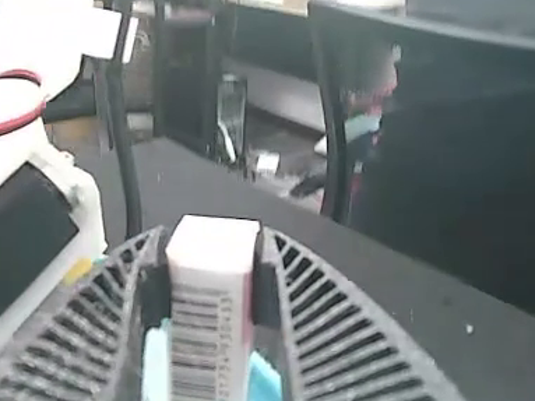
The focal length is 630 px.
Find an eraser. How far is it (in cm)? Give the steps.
Location: (213, 295)
Edges: (170, 347), (251, 352)
Apparent size = sqrt((251 - 170)^2 + (352 - 347)^2) = 81 px
Real size: about 1.6 cm
Depth = focal length * real size / apparent size = 630 * 1.6 / 81 = 12.4 cm
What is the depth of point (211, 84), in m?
2.23
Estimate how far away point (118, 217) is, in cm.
54.3
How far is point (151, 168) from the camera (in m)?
0.62
